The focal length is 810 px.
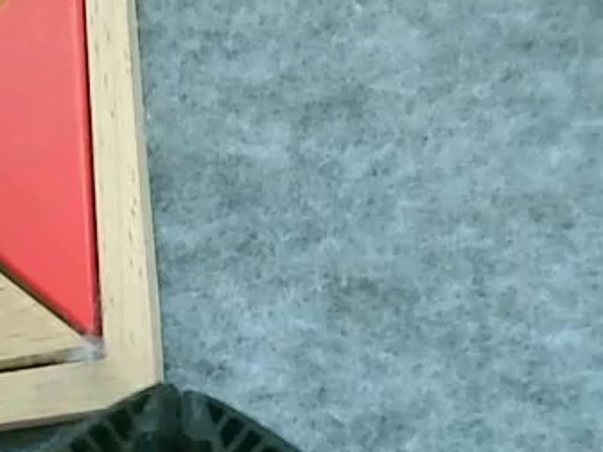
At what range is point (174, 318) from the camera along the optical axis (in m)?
0.152

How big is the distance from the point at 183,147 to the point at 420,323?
0.059m

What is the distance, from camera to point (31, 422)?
0.142m

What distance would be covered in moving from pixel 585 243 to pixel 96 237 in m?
0.090

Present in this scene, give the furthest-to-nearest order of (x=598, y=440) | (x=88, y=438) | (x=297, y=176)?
(x=297, y=176) > (x=598, y=440) > (x=88, y=438)

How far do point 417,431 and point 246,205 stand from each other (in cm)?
5.3

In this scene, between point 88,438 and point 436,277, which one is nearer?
point 88,438

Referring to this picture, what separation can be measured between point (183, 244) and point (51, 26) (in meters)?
0.055

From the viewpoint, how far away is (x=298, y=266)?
15.3cm

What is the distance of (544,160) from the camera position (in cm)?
15.6

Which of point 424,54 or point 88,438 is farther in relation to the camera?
point 424,54

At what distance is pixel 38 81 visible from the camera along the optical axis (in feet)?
0.537

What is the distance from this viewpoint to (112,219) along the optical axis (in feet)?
0.500

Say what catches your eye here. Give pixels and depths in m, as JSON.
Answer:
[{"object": "worktop", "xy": [465, 147], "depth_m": 0.158}, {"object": "red triangle", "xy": [15, 130], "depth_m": 0.160}]

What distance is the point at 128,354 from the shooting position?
0.143 meters

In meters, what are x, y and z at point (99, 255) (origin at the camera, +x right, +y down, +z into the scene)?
(-0.038, 0.006, 0.150)

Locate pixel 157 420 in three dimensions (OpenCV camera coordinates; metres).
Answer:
(-0.021, 0.028, 0.115)

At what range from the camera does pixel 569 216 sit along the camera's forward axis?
152mm
